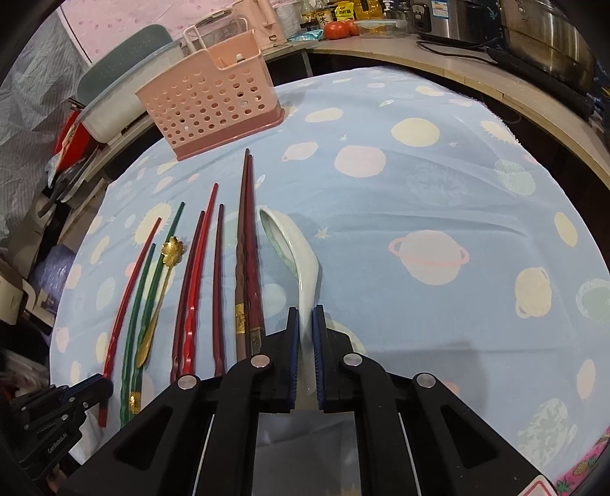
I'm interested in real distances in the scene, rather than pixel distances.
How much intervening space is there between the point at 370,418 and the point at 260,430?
89 millimetres

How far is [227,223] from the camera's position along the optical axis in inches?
7.85

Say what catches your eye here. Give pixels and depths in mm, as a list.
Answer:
- white ceramic soup spoon (294, 252): 143 mm

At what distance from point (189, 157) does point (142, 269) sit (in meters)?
0.200

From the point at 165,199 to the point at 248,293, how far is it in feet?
0.682

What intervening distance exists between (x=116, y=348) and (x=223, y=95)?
12.52 inches

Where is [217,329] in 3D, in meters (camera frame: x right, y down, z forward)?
(-0.059, 0.047, 0.142)

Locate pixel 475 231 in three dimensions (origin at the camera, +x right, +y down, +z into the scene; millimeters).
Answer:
(118, -18, 135)

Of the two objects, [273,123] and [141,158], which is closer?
[273,123]

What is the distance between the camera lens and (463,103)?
9.24 inches

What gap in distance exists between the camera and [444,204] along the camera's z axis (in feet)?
0.501

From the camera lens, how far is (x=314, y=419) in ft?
0.332

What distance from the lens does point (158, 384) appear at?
0.433 ft

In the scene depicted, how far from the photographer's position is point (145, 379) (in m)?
0.136

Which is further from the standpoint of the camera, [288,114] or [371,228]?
[288,114]

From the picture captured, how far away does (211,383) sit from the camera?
2.56 inches

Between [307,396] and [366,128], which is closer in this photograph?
[307,396]

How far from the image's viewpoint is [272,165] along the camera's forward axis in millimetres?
229
